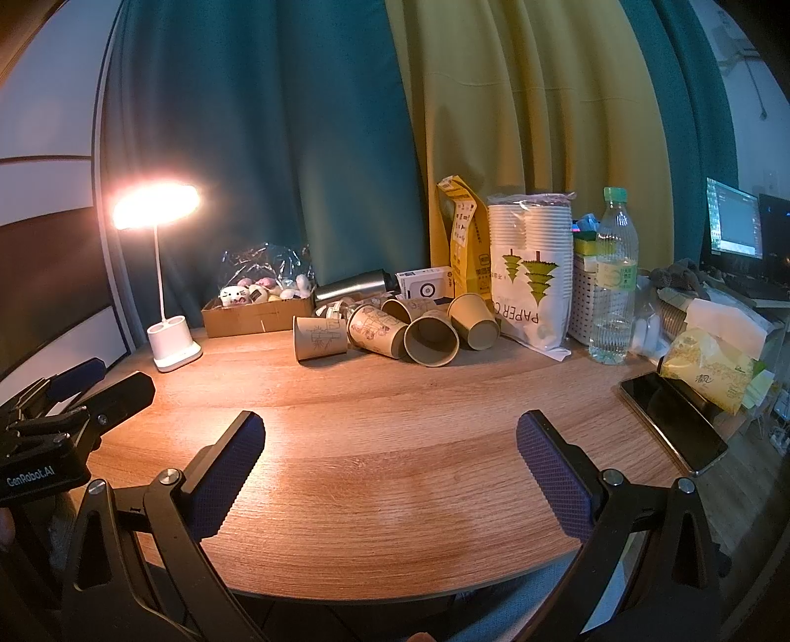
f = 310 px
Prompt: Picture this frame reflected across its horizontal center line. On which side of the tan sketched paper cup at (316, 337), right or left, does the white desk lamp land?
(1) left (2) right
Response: 1

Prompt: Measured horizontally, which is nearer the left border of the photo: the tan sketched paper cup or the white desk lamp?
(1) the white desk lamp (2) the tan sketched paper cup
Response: 1

